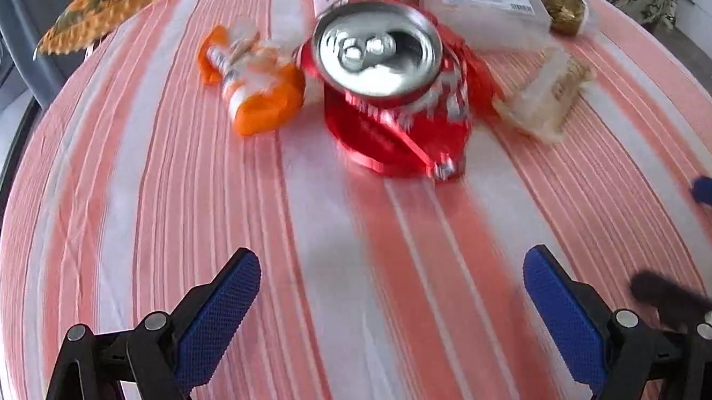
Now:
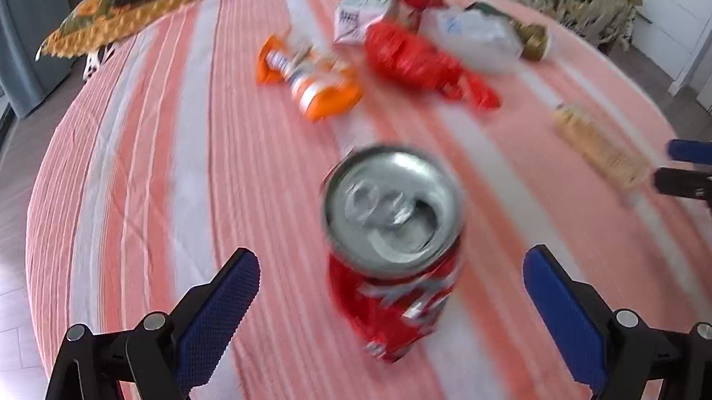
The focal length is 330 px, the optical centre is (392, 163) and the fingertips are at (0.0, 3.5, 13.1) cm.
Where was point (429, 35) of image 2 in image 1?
[429, 4]
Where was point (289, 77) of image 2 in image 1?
[224, 78]
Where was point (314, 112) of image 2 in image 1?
[239, 123]
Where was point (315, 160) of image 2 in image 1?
[239, 180]
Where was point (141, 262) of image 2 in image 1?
[73, 287]
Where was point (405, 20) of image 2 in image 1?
out of view
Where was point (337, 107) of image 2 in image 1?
[265, 118]
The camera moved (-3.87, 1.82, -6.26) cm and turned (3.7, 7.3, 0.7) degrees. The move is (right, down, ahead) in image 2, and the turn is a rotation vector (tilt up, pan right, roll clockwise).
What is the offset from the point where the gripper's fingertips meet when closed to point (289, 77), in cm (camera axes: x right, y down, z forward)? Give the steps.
Same point in image 1: (224, 78)
Lens distortion: too large to triangulate
Depth ≈ 21.8 cm
Right of the camera ≈ -7.2 cm
Down from the camera ≈ -6.0 cm
From the fingertips = (right, down, depth) - fingertips = (-7.2, -6.0, 21.8) - (0.0, 3.5, 13.1) = (-7.2, -9.5, 8.7) cm
Would the fingertips close on that exact spot? no
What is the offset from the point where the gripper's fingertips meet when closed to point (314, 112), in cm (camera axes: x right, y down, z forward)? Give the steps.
Same point in image 1: (239, 123)
Lens distortion: small
With the camera's turn undone = (239, 123) rotated by (-3.7, -7.3, -0.7) degrees = (185, 145)
Disparity in x = 185 - 314 = -129 px
Pixels from centre = 185 - 392 = -207 px
Depth = (focal length * move right - pixels from centre * move ahead) / disparity = (330 * (-3.87) - (-207) * (-6.26)) / (-129) = (-1277.1 - 1295.82) / (-129) = -2572.92 / (-129) = 19.9 cm
Right of the camera = (x - centre x) * depth / focal length = (314 - 392) * 19.9 / 330 = -4.7 cm
Down from the camera = (y - centre y) * depth / focal length = (112 - 163) * 19.9 / 330 = -3.1 cm
From the fingertips = (right, down, depth) - fingertips = (-4.7, -3.1, 19.9) - (0.0, 3.5, 13.1) = (-4.7, -6.6, 6.8) cm
Would the fingertips close on that exact spot? no
